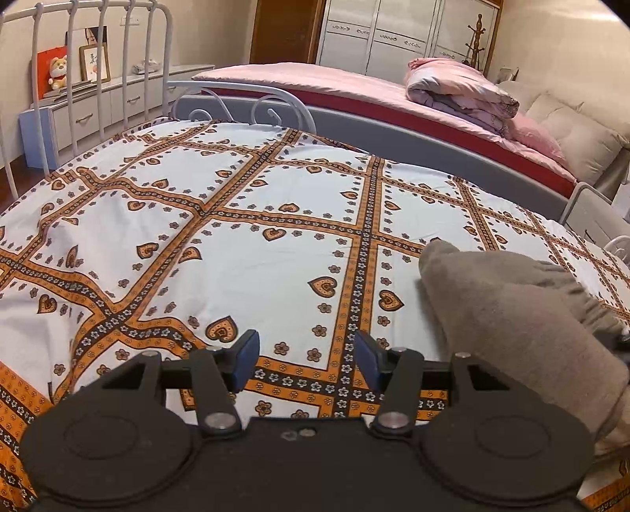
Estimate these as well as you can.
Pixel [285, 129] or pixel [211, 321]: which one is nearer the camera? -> pixel [211, 321]
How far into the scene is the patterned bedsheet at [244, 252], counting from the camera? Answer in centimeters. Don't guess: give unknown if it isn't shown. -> 28.9 centimeters
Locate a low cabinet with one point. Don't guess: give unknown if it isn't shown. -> [84, 108]
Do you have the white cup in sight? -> no
